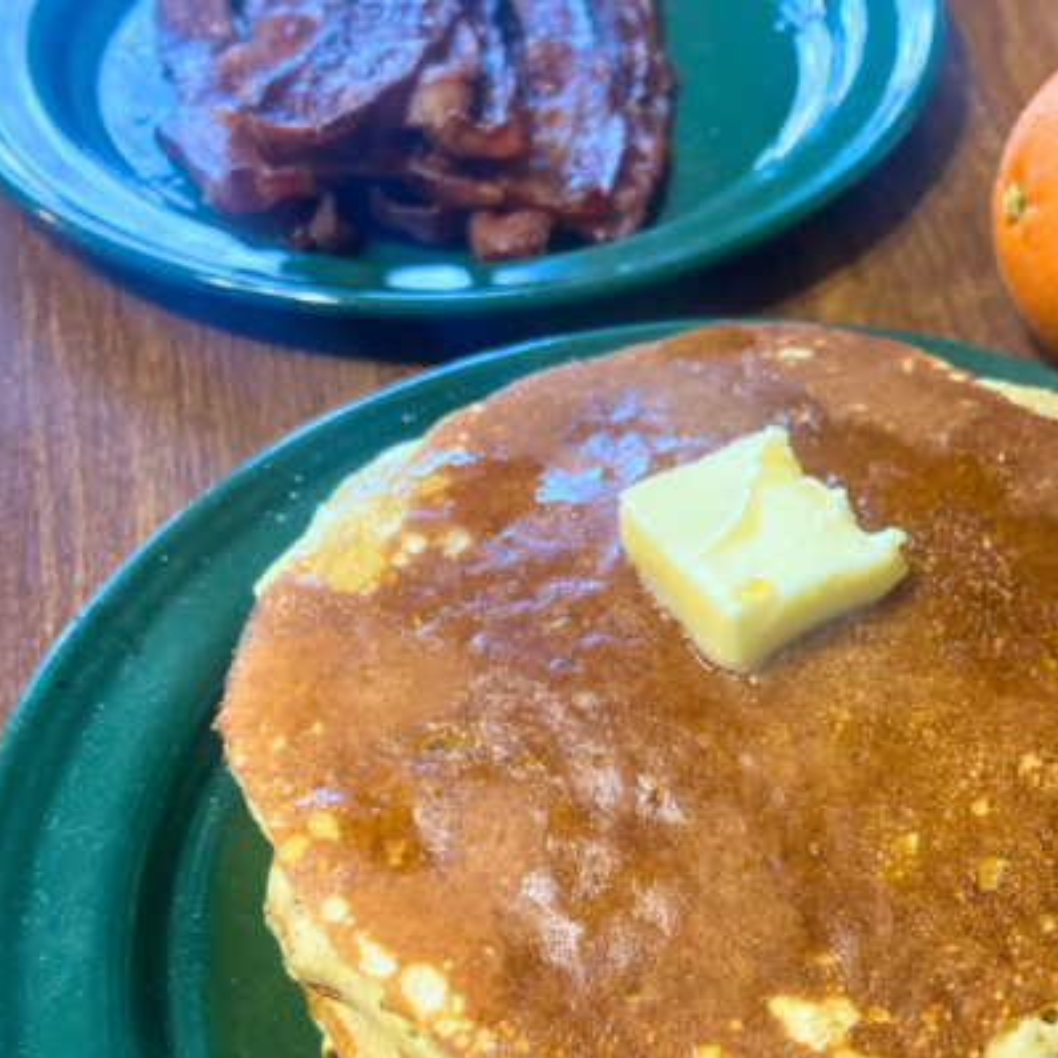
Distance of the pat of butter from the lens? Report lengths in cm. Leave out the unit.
23.1
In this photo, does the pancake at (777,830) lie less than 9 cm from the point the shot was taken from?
no
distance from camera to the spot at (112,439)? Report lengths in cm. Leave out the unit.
34.4
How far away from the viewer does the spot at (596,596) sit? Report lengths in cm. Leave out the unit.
24.3
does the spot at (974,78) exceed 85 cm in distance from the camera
no
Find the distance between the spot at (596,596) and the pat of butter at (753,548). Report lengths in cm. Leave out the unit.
2.7
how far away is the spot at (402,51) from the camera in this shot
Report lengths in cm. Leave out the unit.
37.6
